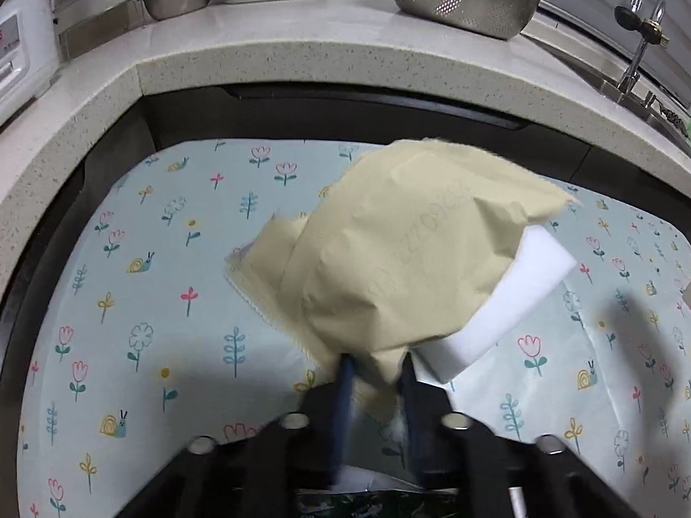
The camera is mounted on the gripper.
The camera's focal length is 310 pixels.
To push the crumpled beige paper wrapper away from the white rectangular foam sponge block at column 516, row 307, which side of the crumpled beige paper wrapper does my hand go on, right or left, from the camera's view?
(A) right (B) left
Answer: (A) right
If I stand where the camera is, which way do I move my hand to go from the white rectangular foam sponge block at column 516, row 307 to the crumpled beige paper wrapper, right or left?
(A) right (B) left
Answer: (B) left
